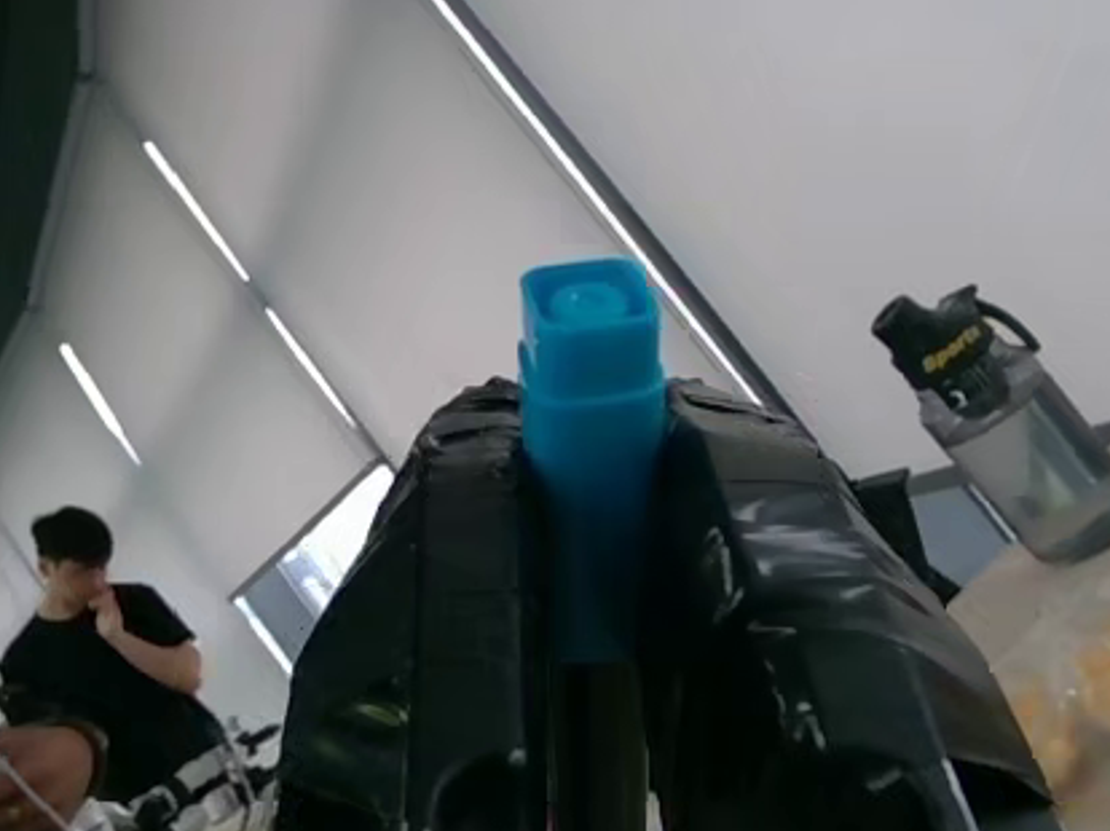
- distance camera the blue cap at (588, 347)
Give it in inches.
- 3.0 in
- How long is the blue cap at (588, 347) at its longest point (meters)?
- 0.032 m
